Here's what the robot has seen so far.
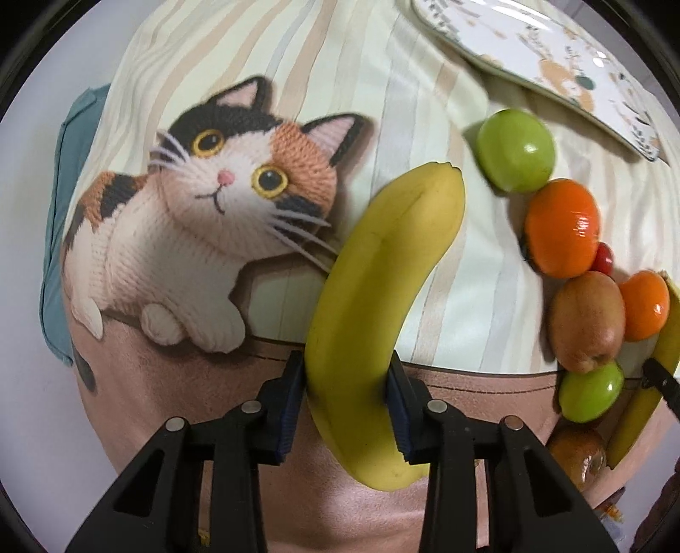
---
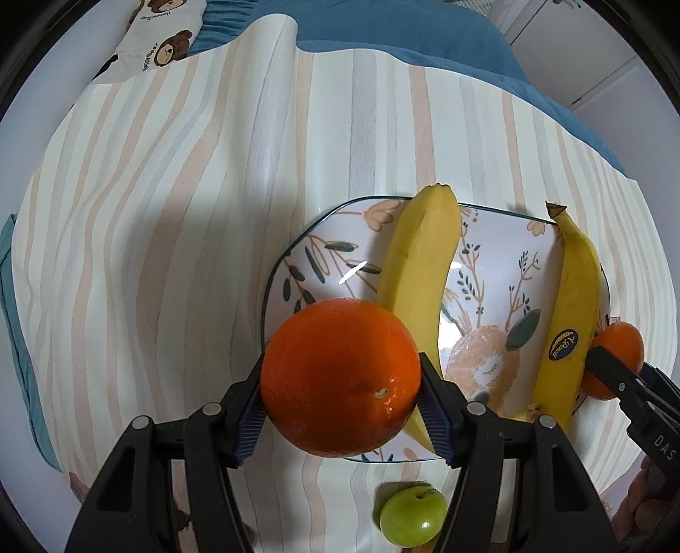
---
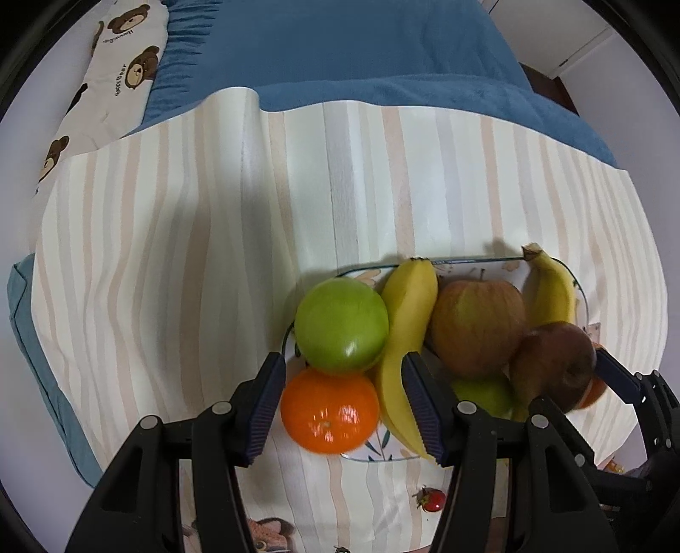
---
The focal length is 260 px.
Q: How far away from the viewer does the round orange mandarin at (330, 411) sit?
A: approximately 13.7 cm
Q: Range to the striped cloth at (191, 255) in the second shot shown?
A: approximately 12.0 cm
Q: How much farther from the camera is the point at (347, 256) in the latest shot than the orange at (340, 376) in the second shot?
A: 9.1 cm
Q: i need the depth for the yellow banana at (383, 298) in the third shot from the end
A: approximately 8.3 cm
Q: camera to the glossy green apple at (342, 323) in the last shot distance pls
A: approximately 12.6 cm
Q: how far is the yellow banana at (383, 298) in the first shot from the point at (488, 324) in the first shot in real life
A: approximately 9.2 cm
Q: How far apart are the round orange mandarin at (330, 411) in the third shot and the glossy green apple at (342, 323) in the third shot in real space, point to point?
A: approximately 5.4 cm
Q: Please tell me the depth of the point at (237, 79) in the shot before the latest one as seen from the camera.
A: approximately 10.8 cm
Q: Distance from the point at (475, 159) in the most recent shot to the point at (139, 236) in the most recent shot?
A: approximately 26.4 cm
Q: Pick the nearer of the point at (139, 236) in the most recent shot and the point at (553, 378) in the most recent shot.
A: the point at (553, 378) in the most recent shot
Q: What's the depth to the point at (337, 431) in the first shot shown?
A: approximately 8.7 cm
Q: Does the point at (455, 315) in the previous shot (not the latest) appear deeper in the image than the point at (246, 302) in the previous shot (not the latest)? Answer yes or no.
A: yes
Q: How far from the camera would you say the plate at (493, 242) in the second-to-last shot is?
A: approximately 14.6 cm
